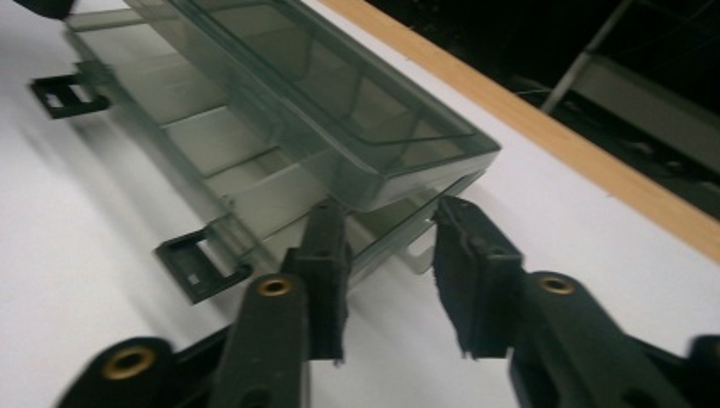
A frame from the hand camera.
Comparing the spot at (471, 196) and the spot at (600, 138), the smaller distance from the camera belongs to the spot at (471, 196).
The depth of the spot at (549, 63) is 70.3 inches.
From the viewpoint of this photo, the spot at (138, 157) is 7.6 inches away.
Of the spot at (131, 43) and the spot at (534, 203), the one sitting further away is the spot at (534, 203).
Taking depth into account, the spot at (138, 157) and the spot at (534, 203) are 9.6 inches apart.
In camera coordinates, the spot at (135, 113) has a depth of 6.4 inches.
